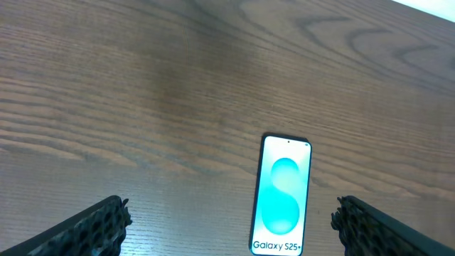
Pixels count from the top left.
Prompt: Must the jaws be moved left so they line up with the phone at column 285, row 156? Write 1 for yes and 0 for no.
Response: 0

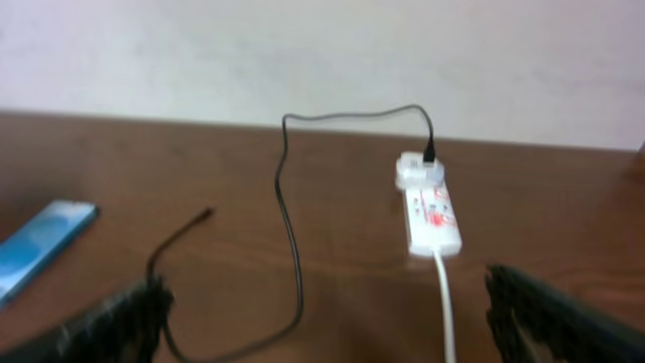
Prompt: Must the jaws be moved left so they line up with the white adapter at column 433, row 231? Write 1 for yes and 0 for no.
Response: 0

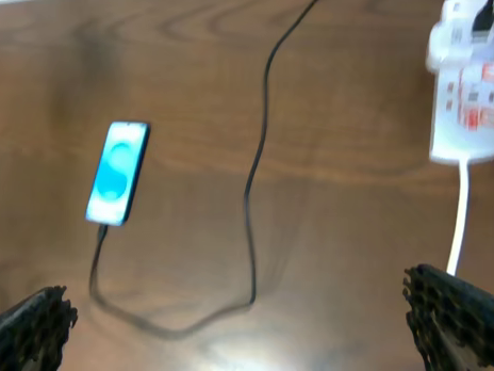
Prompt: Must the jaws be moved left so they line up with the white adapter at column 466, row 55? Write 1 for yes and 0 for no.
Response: 0

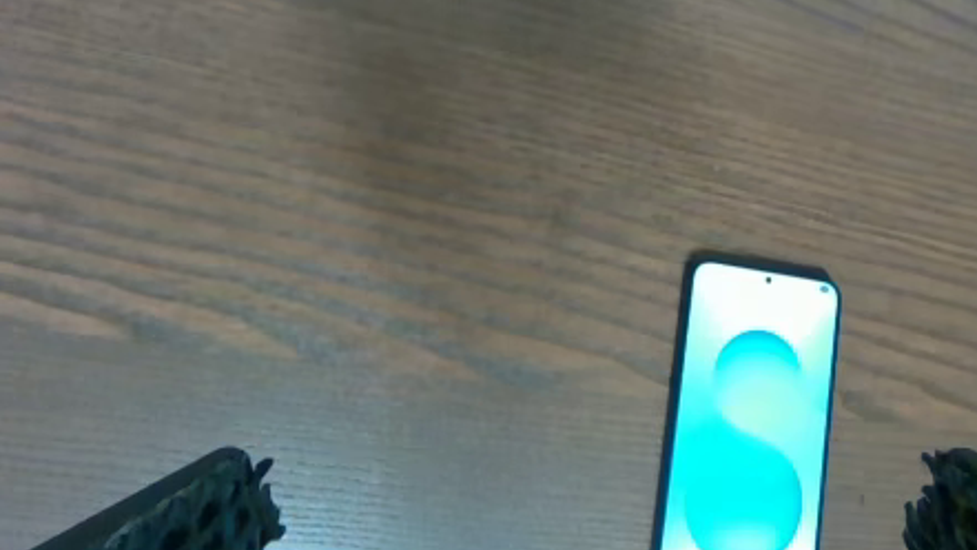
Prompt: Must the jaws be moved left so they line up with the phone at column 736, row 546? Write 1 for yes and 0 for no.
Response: 0

